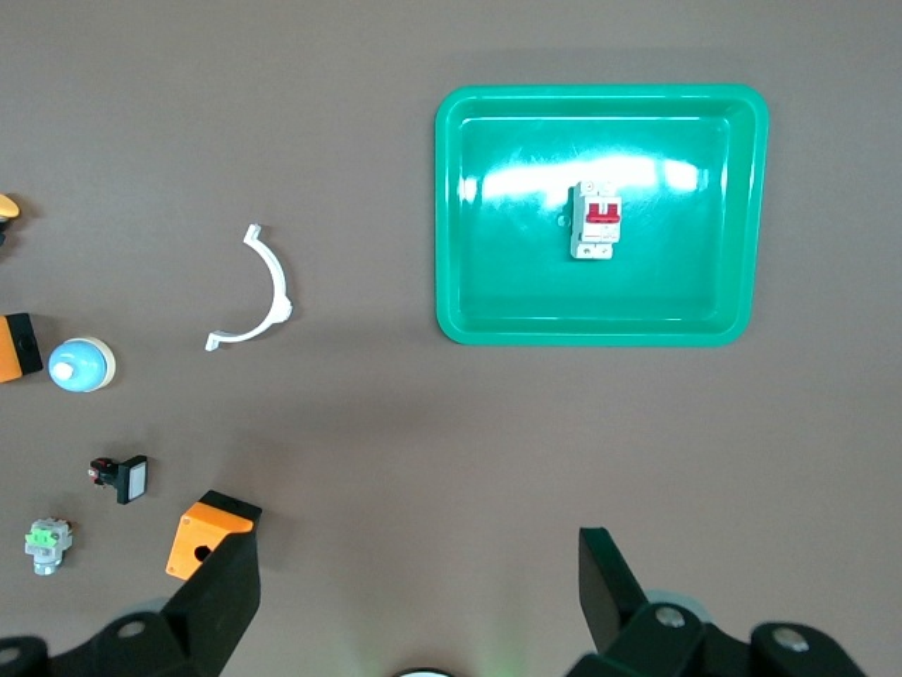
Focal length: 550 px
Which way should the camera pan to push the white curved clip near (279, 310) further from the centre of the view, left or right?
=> right
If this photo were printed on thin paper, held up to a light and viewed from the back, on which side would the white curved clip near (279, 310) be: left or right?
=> right
